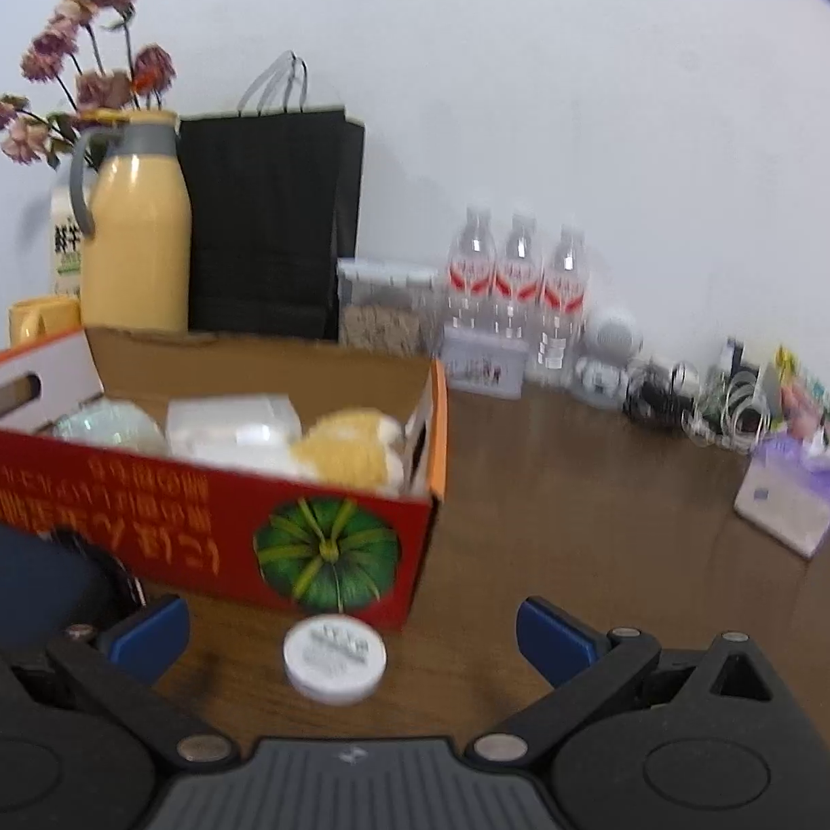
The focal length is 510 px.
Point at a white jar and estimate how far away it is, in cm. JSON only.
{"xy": [335, 659], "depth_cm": 19.2}
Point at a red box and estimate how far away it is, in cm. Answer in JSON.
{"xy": [191, 507], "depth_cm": 20.1}
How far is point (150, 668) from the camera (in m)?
0.105
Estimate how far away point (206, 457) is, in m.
0.245
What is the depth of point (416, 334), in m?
0.577
